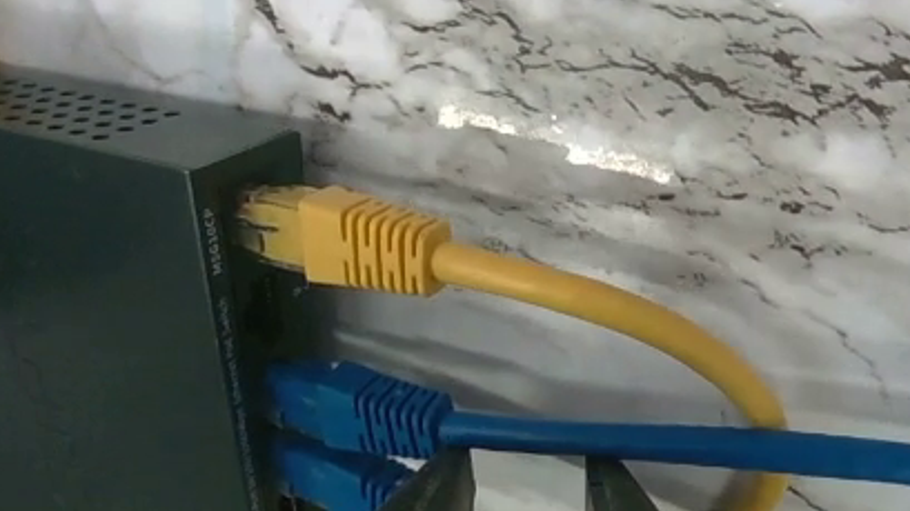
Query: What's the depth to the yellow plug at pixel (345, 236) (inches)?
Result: 5.2 inches
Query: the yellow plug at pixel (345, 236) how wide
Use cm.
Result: 1.5 centimetres
